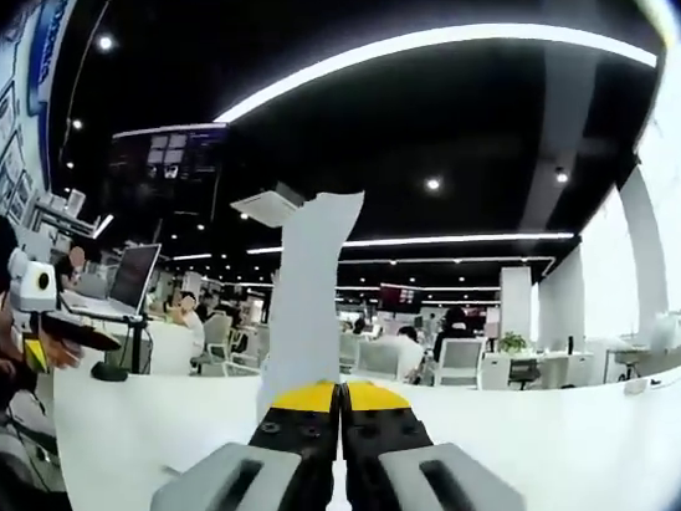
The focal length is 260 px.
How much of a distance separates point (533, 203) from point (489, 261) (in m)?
2.38

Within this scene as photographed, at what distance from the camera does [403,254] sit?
16.610ft

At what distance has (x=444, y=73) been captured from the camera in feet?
5.68

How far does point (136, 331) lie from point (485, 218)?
14.727 ft

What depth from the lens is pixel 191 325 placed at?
93.09 inches

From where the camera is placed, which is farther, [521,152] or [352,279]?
[352,279]

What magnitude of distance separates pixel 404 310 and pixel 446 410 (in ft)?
8.70

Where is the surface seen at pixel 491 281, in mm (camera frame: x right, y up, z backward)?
(3576, -590, -5448)

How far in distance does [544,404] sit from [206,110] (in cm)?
340.6

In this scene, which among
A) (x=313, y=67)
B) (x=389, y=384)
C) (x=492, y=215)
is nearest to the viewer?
(x=389, y=384)

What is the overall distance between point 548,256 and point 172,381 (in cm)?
635.0

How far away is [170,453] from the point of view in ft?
0.74

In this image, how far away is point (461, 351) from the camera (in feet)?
7.12

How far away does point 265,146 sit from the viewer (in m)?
2.93

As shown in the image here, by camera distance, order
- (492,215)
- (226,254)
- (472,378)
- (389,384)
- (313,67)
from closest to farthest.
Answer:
1. (389,384)
2. (313,67)
3. (472,378)
4. (492,215)
5. (226,254)

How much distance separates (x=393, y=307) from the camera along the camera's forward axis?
10.525 ft

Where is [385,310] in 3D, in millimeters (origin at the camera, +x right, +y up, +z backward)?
(570, -685, -3207)

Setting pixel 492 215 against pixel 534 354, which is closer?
pixel 534 354

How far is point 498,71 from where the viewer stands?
4.949ft

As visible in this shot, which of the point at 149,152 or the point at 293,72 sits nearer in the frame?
the point at 149,152

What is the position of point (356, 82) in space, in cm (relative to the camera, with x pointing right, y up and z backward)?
(14.1, 157.7, -200.7)

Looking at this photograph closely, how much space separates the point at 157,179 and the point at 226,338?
98.17 inches

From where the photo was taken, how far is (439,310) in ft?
18.66
